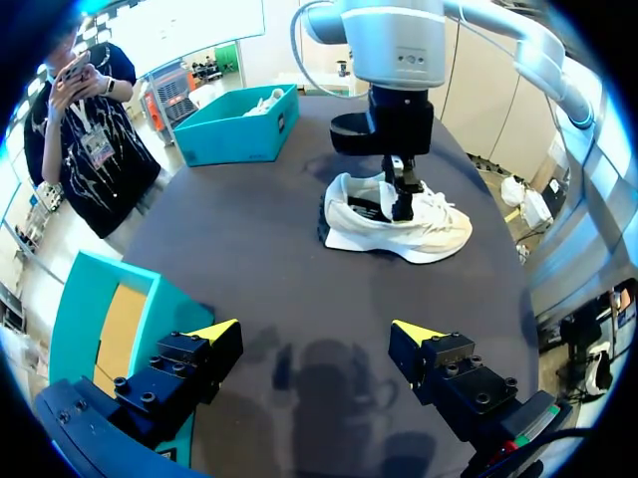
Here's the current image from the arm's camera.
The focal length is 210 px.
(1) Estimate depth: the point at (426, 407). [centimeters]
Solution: 20.2 centimeters
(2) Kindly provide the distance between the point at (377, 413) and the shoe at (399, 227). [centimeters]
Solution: 27.2 centimeters
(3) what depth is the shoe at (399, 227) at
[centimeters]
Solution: 29.5 centimeters
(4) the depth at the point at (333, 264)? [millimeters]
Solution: 346 millimeters
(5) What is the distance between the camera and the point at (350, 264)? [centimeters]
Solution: 34.5 centimeters
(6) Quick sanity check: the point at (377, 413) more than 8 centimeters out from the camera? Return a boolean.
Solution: True
